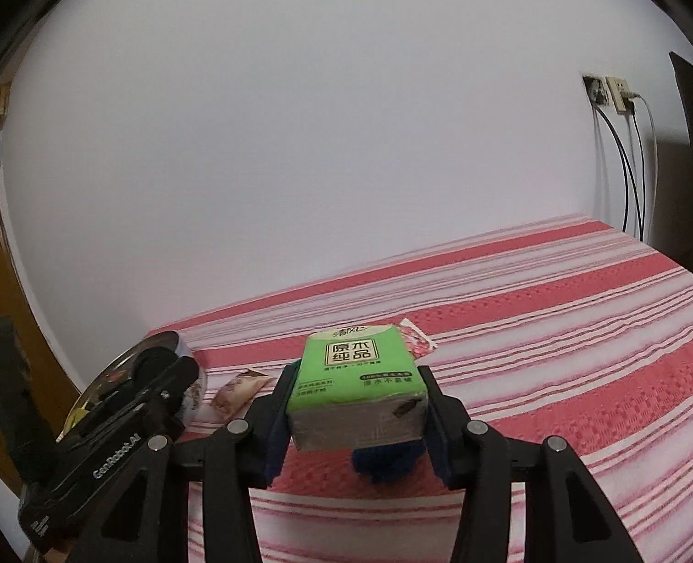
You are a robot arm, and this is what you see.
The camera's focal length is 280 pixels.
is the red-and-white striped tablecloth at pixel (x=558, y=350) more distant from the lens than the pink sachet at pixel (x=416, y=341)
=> No.
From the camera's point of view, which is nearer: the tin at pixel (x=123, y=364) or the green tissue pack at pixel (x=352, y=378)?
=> Looks like the green tissue pack.
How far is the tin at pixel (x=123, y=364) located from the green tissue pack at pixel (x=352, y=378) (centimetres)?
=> I'd say 45.8 centimetres.
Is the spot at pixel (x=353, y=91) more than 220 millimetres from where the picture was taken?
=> Yes.
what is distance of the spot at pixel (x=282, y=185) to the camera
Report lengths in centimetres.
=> It's roughly 48.8 centimetres from the lens.
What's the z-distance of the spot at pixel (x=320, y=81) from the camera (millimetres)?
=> Estimated at 399 millimetres.
